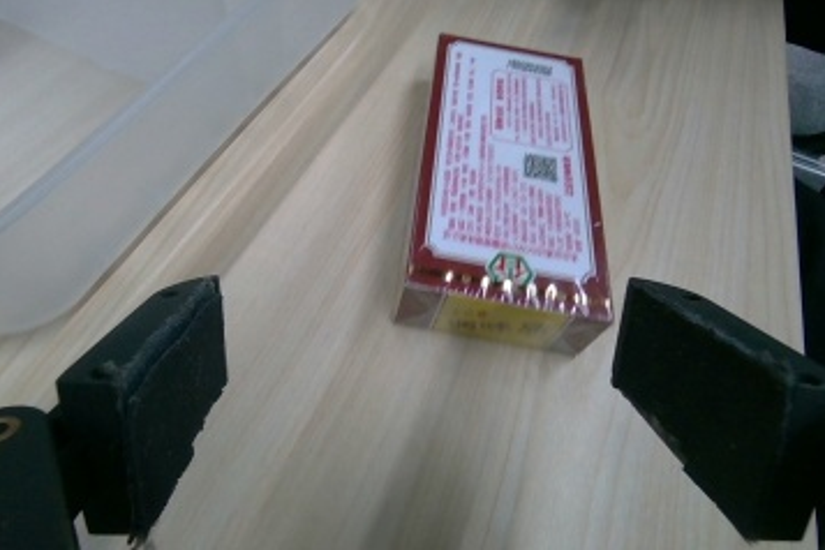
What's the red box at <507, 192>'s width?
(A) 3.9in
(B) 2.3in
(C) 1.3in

(B)

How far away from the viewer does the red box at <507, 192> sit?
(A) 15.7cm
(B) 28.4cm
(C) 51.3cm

(A)

